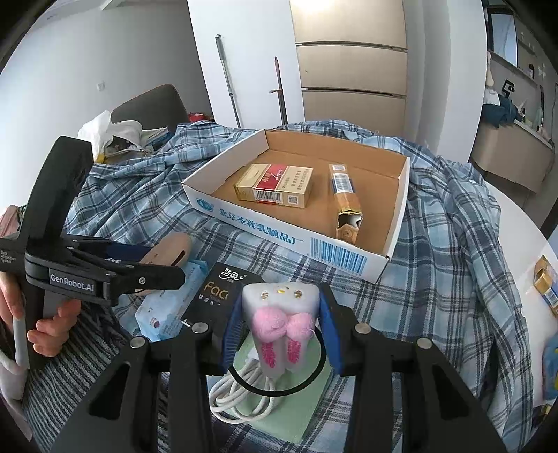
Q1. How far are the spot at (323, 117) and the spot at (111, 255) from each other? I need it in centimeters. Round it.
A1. 109

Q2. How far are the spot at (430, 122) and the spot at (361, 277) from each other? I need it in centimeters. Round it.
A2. 139

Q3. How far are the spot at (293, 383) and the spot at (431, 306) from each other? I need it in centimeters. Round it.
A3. 12

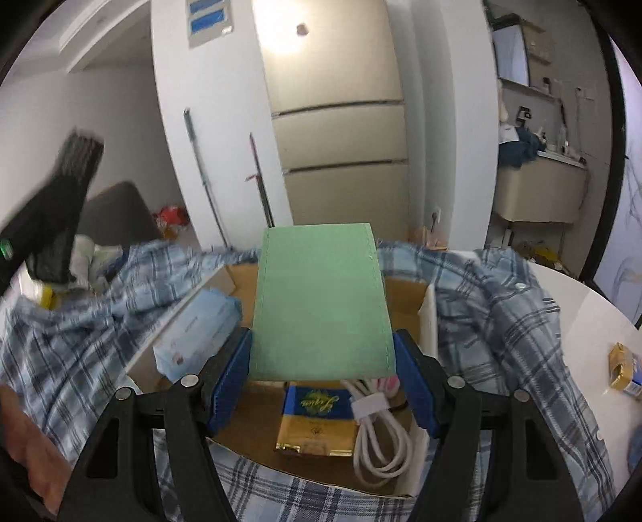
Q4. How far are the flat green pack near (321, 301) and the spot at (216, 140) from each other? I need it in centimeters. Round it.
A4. 162

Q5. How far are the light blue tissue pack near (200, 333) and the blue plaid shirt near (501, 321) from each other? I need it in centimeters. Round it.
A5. 25

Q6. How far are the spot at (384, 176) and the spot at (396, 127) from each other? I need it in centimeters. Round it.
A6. 21

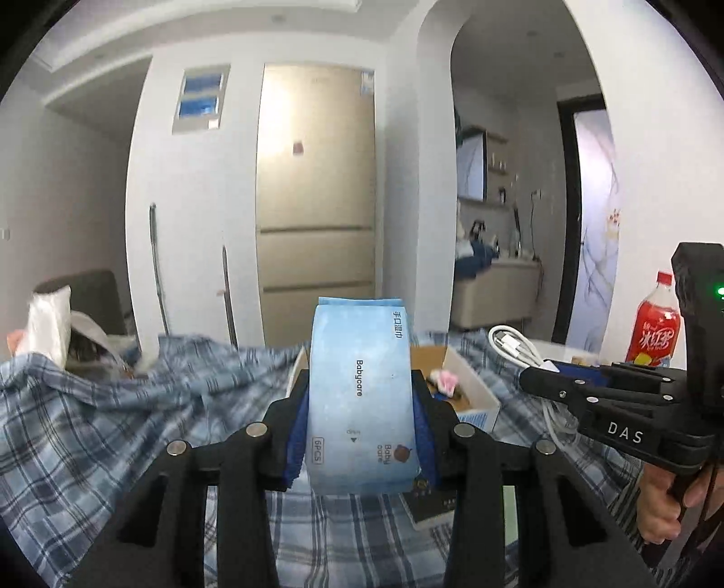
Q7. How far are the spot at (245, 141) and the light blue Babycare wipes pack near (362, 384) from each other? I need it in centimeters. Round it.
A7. 173

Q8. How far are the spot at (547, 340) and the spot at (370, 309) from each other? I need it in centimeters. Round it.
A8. 229

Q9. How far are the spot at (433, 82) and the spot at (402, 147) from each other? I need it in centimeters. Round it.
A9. 46

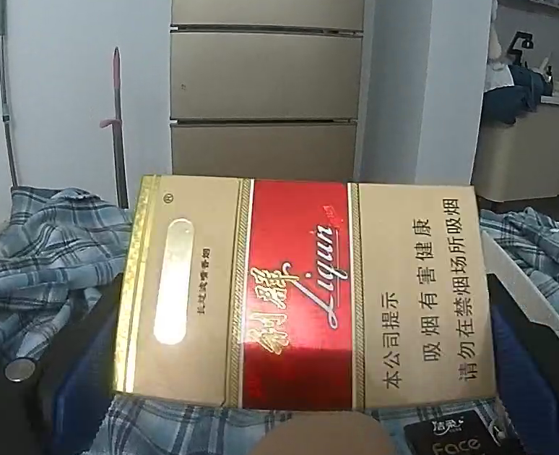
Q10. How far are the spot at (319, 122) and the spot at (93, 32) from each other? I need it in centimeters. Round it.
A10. 92

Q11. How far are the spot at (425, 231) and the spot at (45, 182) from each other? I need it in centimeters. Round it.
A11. 179

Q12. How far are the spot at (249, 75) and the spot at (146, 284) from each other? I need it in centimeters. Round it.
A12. 109

